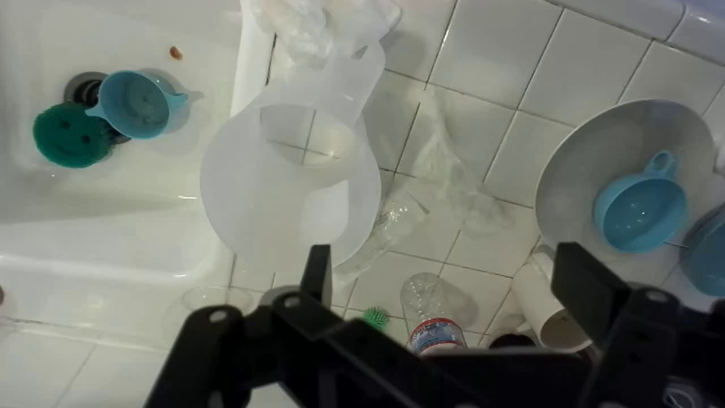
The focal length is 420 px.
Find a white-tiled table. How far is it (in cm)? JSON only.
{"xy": [492, 51], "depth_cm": 48.0}
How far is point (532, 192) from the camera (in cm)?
55.6
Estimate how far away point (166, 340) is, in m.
0.617
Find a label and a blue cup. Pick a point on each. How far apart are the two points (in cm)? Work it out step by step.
Label: at (433, 317), depth ≈ 52.3 cm
Blue cup: at (640, 213), depth ≈ 55.3 cm
Difference across the image ≈ 30.9 cm
Depth difference = 55.3 − 52.3 = 3.0 cm
Distance = √(difference across the image² + depth difference²) = √(30.9² + 3.0²) = 31.0 cm
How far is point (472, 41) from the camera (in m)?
0.476
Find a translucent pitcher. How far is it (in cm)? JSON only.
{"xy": [289, 187], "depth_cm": 51.8}
